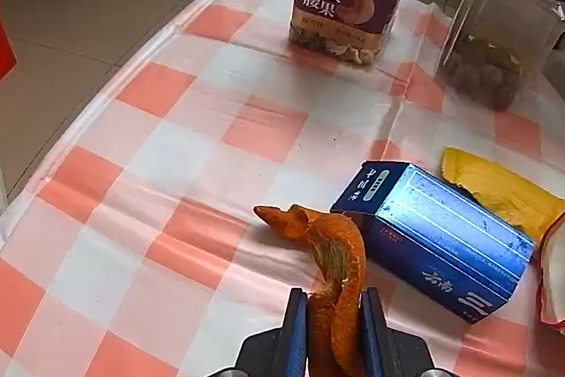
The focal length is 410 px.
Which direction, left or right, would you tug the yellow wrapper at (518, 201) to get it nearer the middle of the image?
Left
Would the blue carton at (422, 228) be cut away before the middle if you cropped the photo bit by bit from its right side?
Yes
